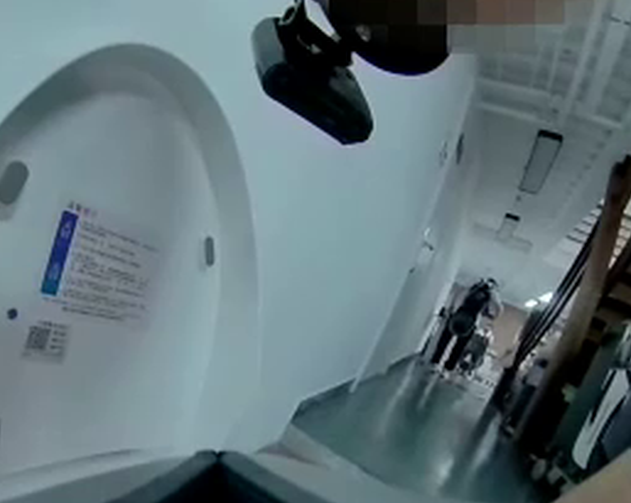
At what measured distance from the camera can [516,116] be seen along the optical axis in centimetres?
282.5

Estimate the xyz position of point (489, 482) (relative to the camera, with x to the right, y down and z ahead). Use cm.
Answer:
(107.7, 129.5, 195.9)

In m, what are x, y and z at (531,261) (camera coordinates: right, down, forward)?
(3.001, 0.111, 5.102)

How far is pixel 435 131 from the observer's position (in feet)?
5.914

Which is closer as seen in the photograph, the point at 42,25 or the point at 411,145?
the point at 42,25

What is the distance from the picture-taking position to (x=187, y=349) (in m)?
0.453

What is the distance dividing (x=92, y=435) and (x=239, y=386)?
0.199 m

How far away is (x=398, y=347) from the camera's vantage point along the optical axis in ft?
11.249

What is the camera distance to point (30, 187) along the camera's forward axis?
240 mm

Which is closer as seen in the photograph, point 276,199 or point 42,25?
point 42,25

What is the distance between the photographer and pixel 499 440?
2808 mm

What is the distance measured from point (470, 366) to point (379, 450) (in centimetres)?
367.0

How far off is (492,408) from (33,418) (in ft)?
14.375

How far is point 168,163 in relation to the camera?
0.392 meters

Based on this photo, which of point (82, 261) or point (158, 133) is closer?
point (82, 261)

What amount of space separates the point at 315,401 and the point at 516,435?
216.6 cm

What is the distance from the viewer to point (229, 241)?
479mm

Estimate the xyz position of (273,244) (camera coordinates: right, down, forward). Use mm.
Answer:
(-84, -16, 768)

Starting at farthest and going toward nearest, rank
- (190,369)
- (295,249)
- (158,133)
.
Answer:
(295,249)
(190,369)
(158,133)

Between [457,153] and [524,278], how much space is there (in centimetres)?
330.9

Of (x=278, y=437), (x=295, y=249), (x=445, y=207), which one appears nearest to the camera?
(x=295, y=249)

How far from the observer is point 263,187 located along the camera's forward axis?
0.659 meters

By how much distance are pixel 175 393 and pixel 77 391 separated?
15.3 centimetres
